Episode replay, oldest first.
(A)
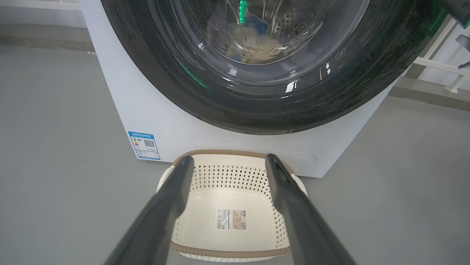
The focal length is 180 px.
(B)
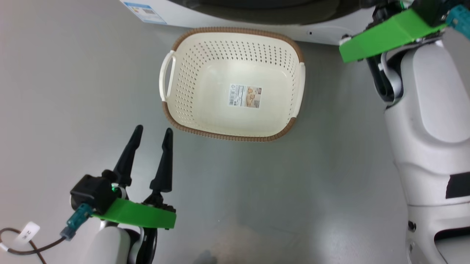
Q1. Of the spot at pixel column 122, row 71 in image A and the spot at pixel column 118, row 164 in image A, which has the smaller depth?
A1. The spot at pixel column 122, row 71 in image A.

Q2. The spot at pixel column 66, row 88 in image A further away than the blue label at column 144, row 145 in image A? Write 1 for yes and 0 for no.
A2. 1

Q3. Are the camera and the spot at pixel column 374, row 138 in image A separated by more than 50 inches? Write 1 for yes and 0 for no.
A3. 0

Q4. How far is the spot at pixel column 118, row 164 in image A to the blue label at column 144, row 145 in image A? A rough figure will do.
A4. Around 5 inches.

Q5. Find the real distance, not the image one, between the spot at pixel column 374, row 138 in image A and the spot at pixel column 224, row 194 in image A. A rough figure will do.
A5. Around 29 inches.

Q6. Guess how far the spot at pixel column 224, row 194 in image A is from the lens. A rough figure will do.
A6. Around 20 inches.

